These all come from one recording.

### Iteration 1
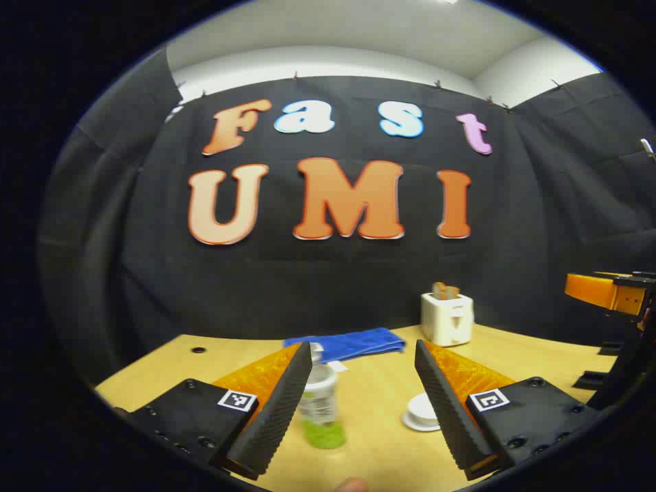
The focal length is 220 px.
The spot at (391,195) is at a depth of 658 mm.
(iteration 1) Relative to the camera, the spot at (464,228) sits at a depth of 652 mm.

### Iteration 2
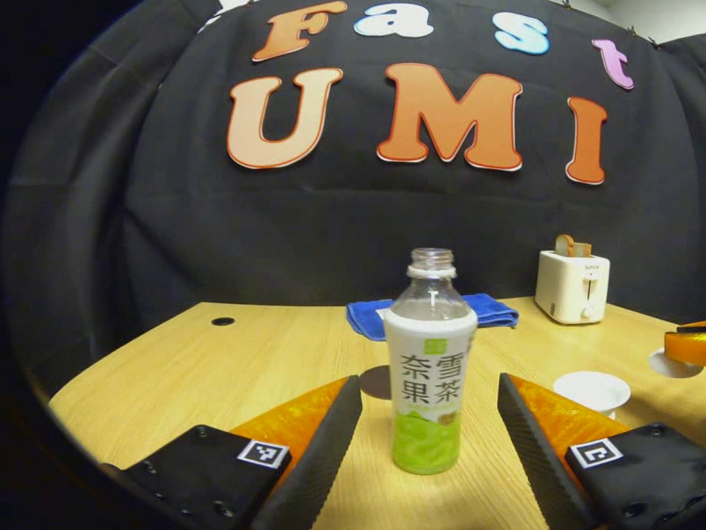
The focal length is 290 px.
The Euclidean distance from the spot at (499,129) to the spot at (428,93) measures 197 mm.

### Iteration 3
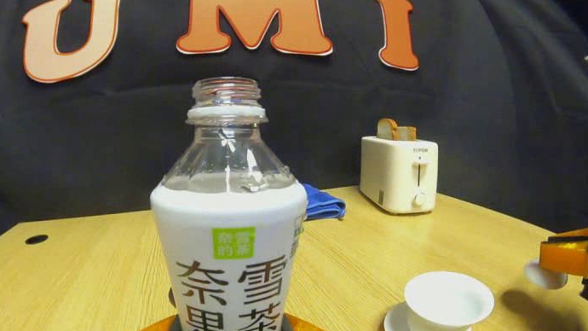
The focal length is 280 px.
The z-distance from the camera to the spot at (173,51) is 481 mm.
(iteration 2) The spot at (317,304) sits 691 mm from the camera.
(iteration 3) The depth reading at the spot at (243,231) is 72 mm.
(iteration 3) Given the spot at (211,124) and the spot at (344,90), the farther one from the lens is the spot at (344,90).
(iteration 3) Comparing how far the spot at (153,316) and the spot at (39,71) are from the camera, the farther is the spot at (39,71).
